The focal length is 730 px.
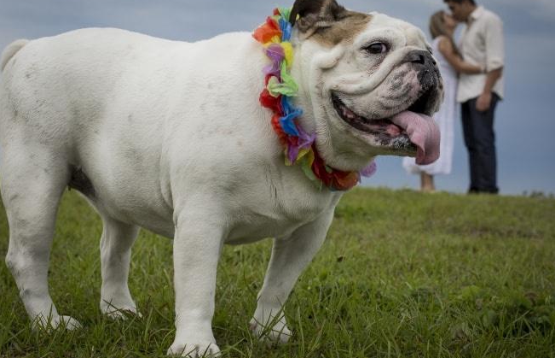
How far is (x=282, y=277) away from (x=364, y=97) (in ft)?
3.44

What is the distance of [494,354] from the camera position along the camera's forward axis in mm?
3425

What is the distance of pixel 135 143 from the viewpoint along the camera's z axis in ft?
11.1

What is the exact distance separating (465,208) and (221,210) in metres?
6.60

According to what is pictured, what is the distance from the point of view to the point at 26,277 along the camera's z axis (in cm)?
373

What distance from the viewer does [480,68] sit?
11538 mm

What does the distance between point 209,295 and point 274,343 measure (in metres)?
0.48

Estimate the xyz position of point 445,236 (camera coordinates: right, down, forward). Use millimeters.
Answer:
(1633, 555, 7149)

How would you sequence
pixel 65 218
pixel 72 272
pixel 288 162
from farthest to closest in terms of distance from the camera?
1. pixel 65 218
2. pixel 72 272
3. pixel 288 162

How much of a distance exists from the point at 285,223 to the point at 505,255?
3.67 m

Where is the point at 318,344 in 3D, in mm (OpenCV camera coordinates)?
(180, 728, 3239)

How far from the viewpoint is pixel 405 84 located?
115 inches

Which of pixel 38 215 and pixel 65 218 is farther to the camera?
pixel 65 218

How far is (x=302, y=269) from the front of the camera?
3615mm

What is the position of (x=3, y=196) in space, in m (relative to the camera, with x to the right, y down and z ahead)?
(-1.39, 0.09, 3.73)

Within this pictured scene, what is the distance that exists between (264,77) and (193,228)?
2.29 ft

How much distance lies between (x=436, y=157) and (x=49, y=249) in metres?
2.04

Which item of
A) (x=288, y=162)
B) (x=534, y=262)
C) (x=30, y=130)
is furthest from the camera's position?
(x=534, y=262)

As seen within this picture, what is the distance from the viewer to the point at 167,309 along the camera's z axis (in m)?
3.81

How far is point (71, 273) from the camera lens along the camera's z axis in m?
4.95

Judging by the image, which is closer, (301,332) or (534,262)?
(301,332)

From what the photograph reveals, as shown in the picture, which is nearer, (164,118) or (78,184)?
(164,118)

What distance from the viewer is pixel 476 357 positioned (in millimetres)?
3305
